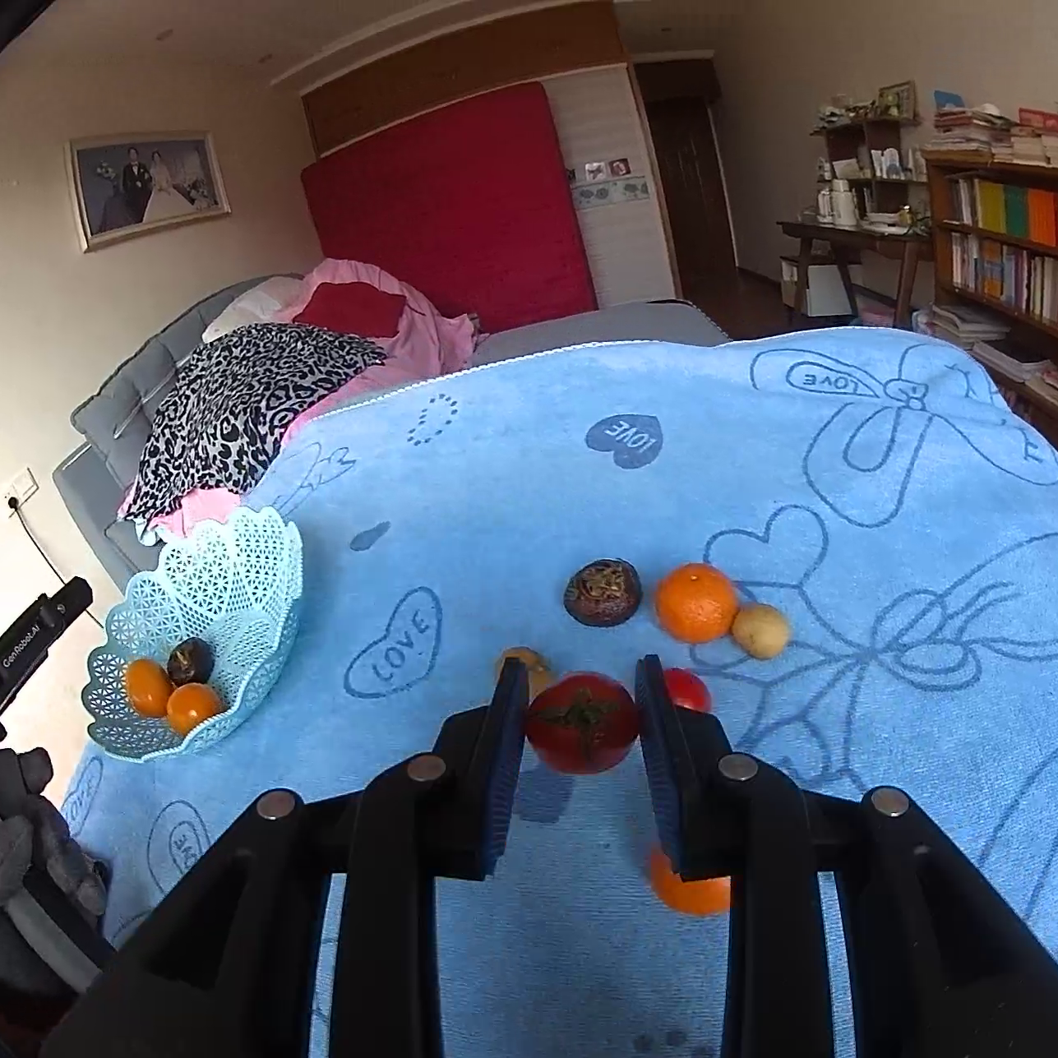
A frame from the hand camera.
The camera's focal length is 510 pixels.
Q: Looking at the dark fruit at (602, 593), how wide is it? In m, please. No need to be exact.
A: 0.04 metres
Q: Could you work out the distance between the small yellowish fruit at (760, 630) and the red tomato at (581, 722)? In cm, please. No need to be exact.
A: 14 centimetres
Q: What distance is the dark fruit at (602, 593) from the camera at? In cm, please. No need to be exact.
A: 26 centimetres
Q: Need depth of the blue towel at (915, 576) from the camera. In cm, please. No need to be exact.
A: 23 centimetres
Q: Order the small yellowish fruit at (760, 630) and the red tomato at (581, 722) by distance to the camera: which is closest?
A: the red tomato
